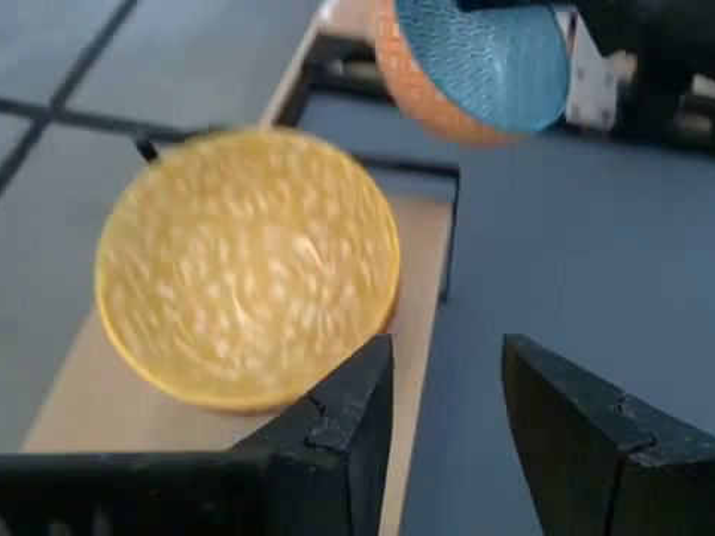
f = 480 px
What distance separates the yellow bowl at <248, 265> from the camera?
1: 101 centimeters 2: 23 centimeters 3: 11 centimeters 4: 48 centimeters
2
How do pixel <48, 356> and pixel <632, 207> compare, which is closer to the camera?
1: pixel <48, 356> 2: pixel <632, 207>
2
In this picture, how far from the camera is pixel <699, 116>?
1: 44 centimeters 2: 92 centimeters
1
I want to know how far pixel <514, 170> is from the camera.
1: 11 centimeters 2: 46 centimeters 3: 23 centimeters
2
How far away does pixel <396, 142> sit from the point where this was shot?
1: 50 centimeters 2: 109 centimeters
1
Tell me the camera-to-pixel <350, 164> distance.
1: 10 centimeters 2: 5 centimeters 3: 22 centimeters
3
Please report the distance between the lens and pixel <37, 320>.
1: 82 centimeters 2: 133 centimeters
2
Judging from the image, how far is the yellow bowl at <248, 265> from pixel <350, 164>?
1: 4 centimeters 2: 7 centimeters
2
